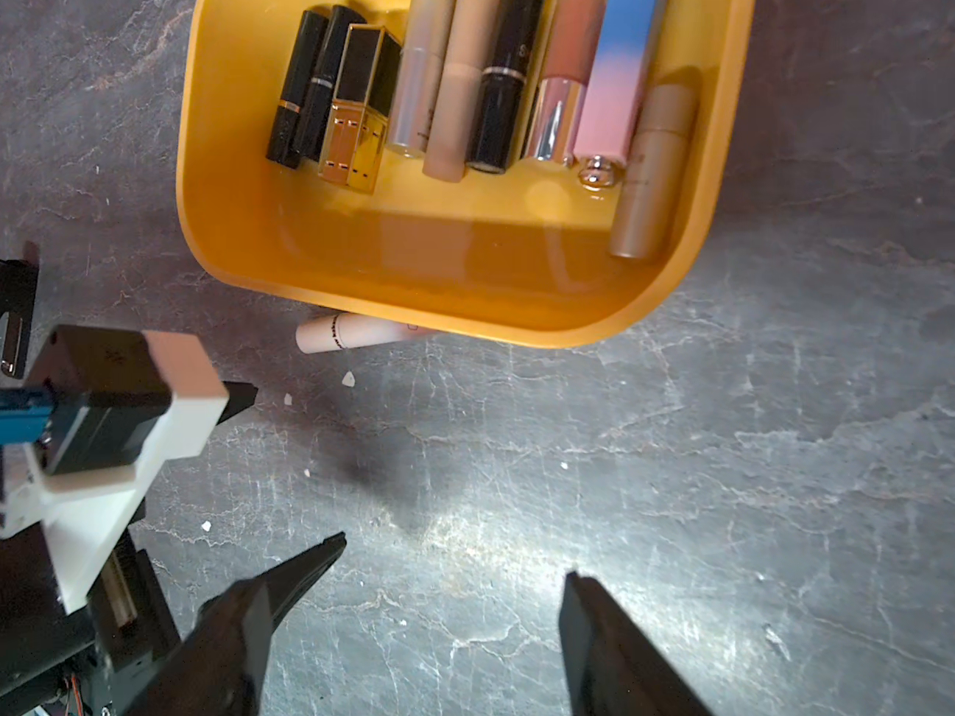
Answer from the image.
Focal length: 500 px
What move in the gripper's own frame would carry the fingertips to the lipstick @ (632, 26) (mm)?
88 millimetres right; 100 millimetres up; 167 millimetres forward
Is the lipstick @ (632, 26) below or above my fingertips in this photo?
above
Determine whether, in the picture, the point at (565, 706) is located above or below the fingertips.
below
